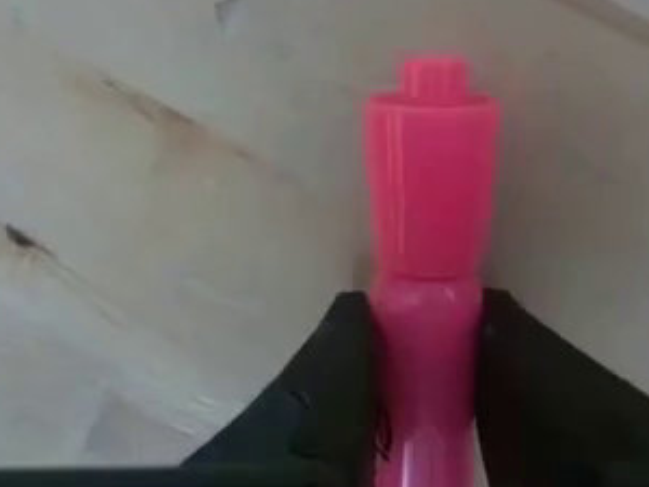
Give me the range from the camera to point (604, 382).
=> Around 74 mm
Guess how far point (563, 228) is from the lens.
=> Around 102 mm
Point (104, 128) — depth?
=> Around 112 mm
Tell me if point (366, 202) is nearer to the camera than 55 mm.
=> No
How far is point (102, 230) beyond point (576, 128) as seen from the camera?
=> Around 21 mm
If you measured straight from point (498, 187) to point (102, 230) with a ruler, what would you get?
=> Around 65 mm
